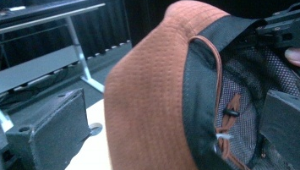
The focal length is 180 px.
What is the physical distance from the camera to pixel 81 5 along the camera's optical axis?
1132 mm

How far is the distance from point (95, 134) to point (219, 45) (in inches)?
15.30

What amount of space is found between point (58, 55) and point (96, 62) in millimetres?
590

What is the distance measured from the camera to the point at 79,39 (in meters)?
2.144

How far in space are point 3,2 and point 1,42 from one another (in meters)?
0.379

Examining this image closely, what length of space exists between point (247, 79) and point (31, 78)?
5.641 ft

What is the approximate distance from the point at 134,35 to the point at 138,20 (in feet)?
0.428

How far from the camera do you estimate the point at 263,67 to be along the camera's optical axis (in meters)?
0.187

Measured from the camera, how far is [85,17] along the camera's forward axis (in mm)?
2117

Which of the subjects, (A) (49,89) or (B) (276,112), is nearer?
(B) (276,112)

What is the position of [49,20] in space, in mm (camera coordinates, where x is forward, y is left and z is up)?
(1035, 553, 353)

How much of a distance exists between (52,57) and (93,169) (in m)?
1.479

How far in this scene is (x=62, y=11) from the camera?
1.064m

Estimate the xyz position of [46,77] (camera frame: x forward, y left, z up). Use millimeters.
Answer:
(1947, 1083, 78)

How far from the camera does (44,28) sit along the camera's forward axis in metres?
1.763

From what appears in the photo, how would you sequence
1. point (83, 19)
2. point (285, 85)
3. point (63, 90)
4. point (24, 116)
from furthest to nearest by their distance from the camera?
point (83, 19) > point (63, 90) > point (24, 116) > point (285, 85)

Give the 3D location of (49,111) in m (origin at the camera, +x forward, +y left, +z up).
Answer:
(0.071, 0.038, -0.010)

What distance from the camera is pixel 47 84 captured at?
6.248ft

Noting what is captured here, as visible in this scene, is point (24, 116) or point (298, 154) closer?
point (298, 154)

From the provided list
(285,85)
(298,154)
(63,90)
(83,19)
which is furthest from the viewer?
(83,19)

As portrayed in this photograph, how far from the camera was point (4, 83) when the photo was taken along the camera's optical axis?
1.410 meters

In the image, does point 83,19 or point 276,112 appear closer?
point 276,112

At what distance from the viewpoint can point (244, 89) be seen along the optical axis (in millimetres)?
197
